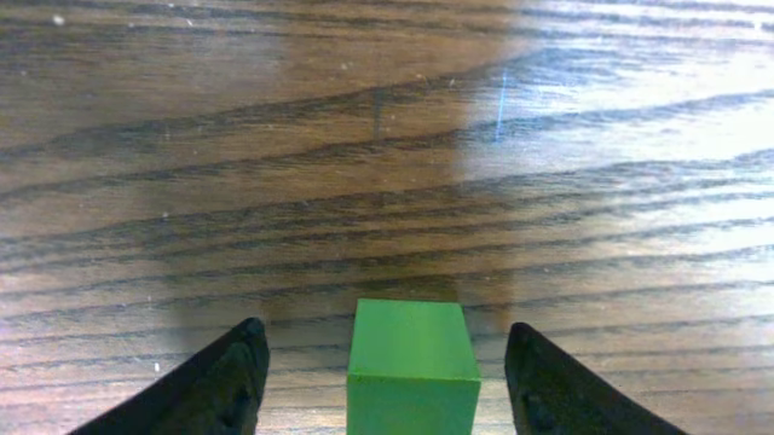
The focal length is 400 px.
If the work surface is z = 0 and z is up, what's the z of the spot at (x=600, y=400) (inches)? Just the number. 1.5
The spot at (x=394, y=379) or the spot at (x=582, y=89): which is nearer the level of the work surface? spot at (x=582, y=89)
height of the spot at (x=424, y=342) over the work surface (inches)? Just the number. 0.6
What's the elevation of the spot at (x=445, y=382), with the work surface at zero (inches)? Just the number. 1.0
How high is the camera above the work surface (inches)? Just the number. 3.3
